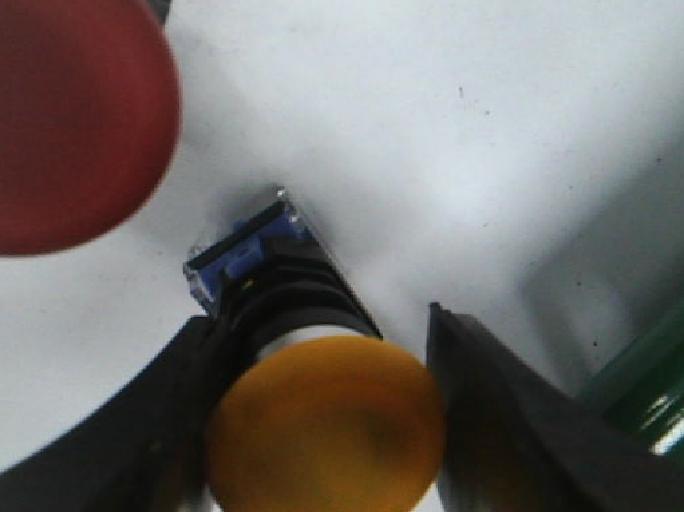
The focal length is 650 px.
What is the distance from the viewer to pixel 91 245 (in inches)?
6.12

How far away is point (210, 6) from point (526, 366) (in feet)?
0.331

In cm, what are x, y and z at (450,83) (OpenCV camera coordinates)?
(2.7, -4.4, 16.4)

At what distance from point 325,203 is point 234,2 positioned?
0.175 feet

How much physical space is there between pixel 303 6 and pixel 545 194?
0.085 metres

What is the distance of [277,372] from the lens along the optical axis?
10.0 centimetres

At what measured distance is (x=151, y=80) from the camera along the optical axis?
74 mm

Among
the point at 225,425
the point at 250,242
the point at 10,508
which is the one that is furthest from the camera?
the point at 250,242

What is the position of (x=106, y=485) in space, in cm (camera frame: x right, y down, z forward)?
(-2.3, 2.3, 6.6)

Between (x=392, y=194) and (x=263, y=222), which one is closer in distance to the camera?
(x=263, y=222)

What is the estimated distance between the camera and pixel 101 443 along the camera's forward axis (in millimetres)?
77

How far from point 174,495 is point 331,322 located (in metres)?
0.041

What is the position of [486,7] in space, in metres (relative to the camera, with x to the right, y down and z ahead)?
(0.036, -0.061, 0.159)

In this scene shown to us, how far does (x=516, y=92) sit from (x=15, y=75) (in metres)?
0.131

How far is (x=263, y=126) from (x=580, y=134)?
87 millimetres

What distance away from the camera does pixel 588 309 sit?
20.1 centimetres

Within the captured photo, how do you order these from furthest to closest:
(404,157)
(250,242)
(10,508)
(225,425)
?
(404,157)
(250,242)
(225,425)
(10,508)

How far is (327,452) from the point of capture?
0.101 meters

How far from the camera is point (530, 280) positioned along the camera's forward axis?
0.192 m

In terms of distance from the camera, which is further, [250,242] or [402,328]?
[402,328]

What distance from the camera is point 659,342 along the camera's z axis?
5.26 inches

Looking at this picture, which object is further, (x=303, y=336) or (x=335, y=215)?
(x=335, y=215)

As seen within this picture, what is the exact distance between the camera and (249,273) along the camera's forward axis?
141mm
